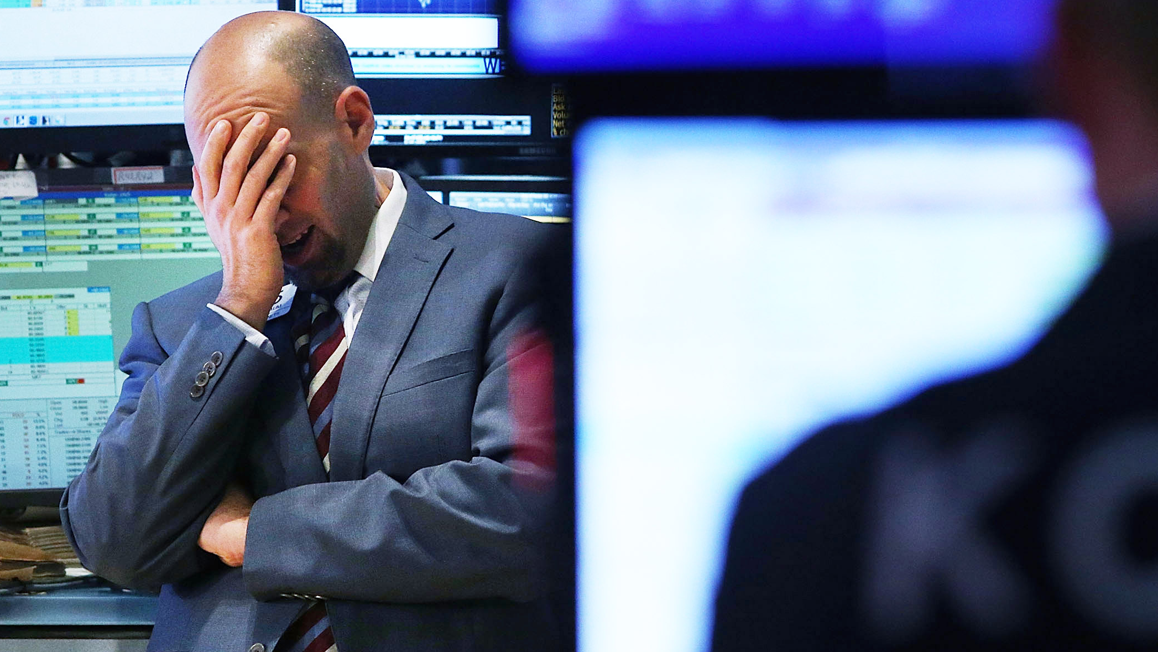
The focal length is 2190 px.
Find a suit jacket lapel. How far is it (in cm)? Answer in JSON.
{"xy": [387, 325], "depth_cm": 191.8}
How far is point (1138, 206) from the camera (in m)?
1.017
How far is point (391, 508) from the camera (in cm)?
181.9
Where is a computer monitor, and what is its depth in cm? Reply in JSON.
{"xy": [774, 339], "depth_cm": 102.9}
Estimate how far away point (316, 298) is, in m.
1.991
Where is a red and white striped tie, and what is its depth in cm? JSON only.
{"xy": [319, 393], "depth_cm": 195.2}
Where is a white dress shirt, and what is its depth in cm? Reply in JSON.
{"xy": [351, 309], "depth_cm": 197.6}
